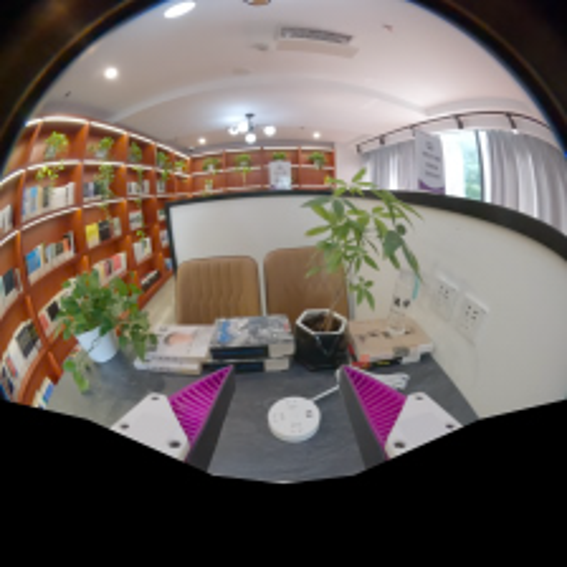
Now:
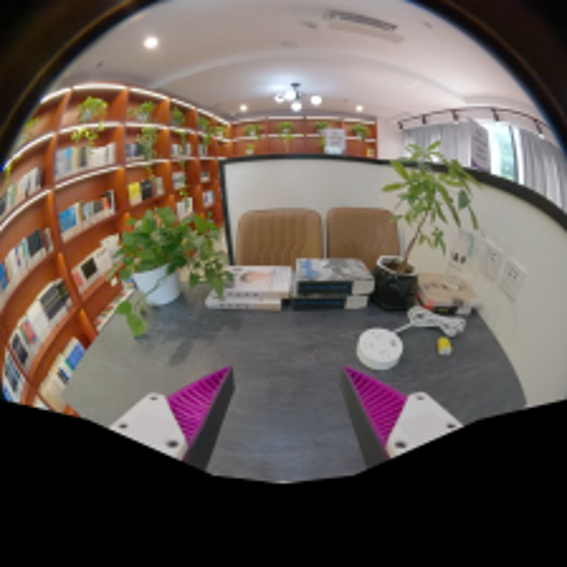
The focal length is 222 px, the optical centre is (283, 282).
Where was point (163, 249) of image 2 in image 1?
[92, 313]
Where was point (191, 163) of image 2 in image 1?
[148, 201]
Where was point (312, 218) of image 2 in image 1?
[248, 266]
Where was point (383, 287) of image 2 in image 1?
[307, 346]
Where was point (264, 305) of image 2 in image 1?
[183, 369]
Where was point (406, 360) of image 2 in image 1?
[326, 430]
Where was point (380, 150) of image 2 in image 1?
[338, 178]
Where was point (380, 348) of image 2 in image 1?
[293, 420]
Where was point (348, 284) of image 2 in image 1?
[263, 348]
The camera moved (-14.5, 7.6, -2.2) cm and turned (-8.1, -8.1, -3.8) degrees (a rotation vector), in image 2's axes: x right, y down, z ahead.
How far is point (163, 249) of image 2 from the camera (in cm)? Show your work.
Same point in image 1: (92, 313)
Lens distortion: too large to triangulate
Depth ≈ 52.1 cm
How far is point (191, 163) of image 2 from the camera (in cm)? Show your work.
Same point in image 1: (148, 201)
Lens distortion: too large to triangulate
Depth ≈ 273.8 cm
